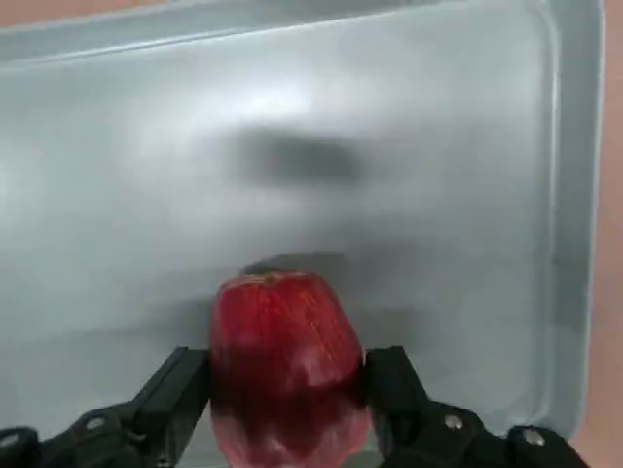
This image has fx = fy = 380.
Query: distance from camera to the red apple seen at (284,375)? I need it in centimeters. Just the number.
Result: 12.1
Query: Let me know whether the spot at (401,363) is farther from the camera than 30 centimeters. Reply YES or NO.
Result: NO
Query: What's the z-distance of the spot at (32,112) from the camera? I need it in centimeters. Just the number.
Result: 17.2
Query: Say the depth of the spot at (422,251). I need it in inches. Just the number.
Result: 7.6
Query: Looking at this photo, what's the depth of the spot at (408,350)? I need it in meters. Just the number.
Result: 0.207
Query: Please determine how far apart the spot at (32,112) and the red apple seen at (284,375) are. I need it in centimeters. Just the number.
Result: 16.6
